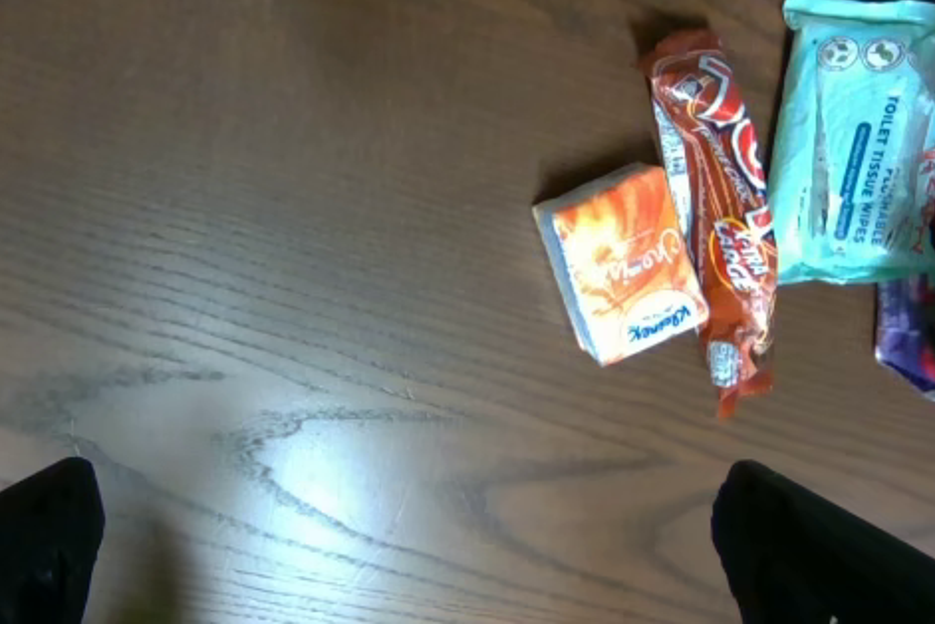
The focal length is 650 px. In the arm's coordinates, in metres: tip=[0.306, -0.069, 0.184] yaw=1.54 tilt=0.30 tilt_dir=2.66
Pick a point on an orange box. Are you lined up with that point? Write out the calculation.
Orange box: at (614, 239)
Going straight down, the gripper lands at: (345, 261)
Offset right in the image ≈ 0.107 m
Offset up in the image ≈ 0.013 m
Image right, in the arm's axes = (cos(yaw), sin(yaw)) = (cos(1.54), sin(1.54)) = (0.031, 1.000)
Image up, in the arm's axes = (-sin(yaw), cos(yaw)) = (-1.000, 0.031)
Move = offset right · image right + offset up · image up = 0.107 · (0.031, 1.000) + 0.013 · (-1.000, 0.031) = (-0.010, 0.107) m
Goal = tip + move = (0.306, -0.069) + (-0.010, 0.107) = (0.296, 0.038) m
Length of the move = √((-0.010)² + 0.107²) = 0.107 m
Lined up (within 0.02 m)? 0.107 ≥ 0.02, so no
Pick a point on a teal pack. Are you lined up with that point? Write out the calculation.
Teal pack: at (892, 60)
Going straight down, the gripper lands at: (345, 261)
Offset right in the image ≈ 0.210 m
Offset up in the image ≈ 0.086 m
Image right, in the arm's axes = (cos(yaw), sin(yaw)) = (cos(1.54), sin(1.54)) = (0.031, 1.000)
Image up, in the arm's axes = (-sin(yaw), cos(yaw)) = (-1.000, 0.031)
Move = offset right · image right + offset up · image up = 0.210 · (0.031, 1.000) + 0.086 · (-1.000, 0.031) = (-0.079, 0.213) m
Goal = tip + move = (0.306, -0.069) + (-0.079, 0.213) = (0.227, 0.144) m
Length of the move = √((-0.079)² + 0.213²) = 0.227 m
Lined up (within 0.02 m)? 0.227 ≥ 0.02, so no
